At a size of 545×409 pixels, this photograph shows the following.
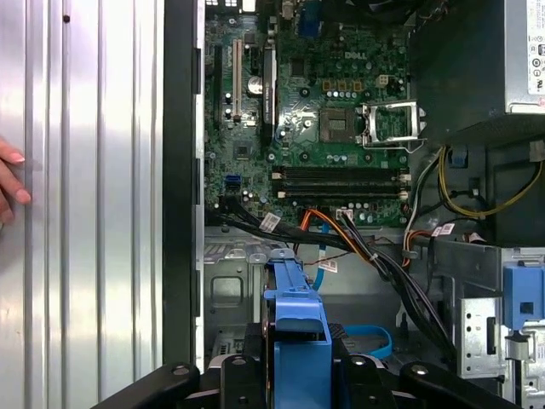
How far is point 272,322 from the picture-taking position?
13.2cm

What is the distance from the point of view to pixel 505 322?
254mm

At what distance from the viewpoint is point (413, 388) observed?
0.106 metres

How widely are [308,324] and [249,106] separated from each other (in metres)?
0.310

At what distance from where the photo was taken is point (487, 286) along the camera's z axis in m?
0.273

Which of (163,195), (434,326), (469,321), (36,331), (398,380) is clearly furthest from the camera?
(36,331)

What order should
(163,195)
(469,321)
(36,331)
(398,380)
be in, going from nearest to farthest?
(398,380) → (163,195) → (469,321) → (36,331)

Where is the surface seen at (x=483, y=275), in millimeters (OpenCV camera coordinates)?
(177, 55, 279)

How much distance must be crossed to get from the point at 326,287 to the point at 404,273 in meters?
0.108

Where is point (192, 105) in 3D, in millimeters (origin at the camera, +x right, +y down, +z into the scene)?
(-53, -71, 229)

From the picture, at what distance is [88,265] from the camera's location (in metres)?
0.389

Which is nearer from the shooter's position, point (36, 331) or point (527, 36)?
point (527, 36)

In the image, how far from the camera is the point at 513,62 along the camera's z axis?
26.4 cm

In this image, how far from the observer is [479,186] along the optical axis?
42.2 cm

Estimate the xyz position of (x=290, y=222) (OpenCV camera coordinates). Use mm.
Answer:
(23, 15, 389)

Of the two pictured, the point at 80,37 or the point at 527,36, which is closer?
the point at 527,36

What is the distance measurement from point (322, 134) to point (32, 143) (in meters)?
0.335

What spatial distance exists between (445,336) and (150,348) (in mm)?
315

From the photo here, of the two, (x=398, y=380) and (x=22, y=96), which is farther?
(x=22, y=96)

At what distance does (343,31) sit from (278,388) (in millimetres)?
400

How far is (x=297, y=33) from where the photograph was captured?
0.394m

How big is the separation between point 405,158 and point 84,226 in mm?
386

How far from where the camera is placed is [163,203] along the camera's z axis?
224mm
